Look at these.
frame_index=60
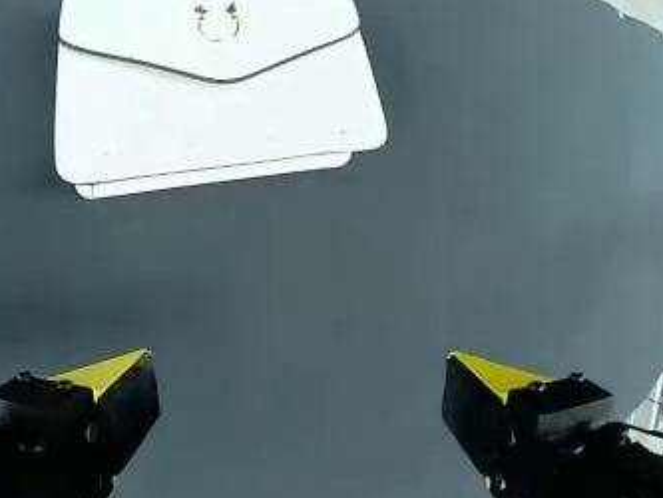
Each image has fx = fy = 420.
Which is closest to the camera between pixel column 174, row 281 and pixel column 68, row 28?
pixel column 68, row 28

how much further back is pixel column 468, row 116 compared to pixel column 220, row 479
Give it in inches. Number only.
3

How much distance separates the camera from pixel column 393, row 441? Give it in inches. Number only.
14

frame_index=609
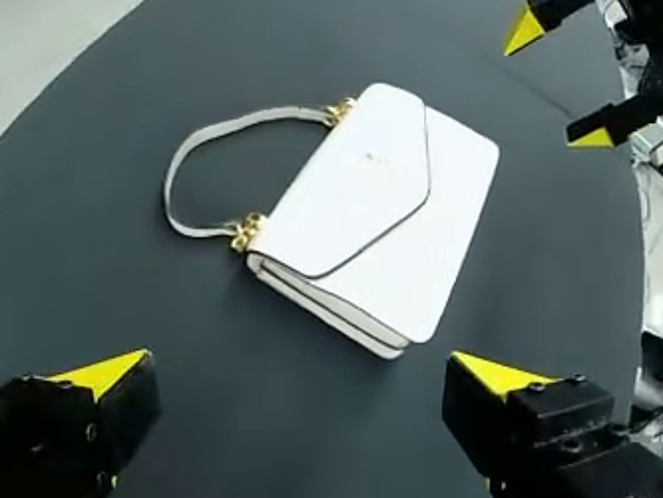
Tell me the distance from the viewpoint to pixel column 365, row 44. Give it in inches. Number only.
18

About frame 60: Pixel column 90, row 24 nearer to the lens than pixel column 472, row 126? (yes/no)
yes

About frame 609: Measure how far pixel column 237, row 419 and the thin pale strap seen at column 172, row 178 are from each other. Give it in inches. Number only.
8

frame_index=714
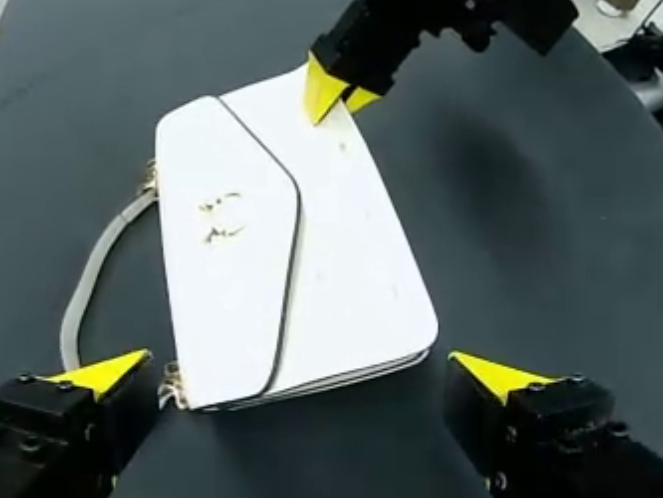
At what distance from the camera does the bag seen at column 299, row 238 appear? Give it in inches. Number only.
9

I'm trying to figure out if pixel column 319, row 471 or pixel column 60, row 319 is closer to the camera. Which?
pixel column 319, row 471

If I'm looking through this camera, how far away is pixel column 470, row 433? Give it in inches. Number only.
4

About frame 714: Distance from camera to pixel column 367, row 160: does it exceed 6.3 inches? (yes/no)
yes

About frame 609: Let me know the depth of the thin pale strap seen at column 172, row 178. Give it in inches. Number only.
13

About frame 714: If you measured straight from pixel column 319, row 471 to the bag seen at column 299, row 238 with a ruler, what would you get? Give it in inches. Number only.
5

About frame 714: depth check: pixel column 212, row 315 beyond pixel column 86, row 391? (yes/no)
yes

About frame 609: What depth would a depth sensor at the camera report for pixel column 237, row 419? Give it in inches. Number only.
11

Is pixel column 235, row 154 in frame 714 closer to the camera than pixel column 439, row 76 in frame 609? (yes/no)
yes

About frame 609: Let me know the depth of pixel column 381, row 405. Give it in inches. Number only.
12

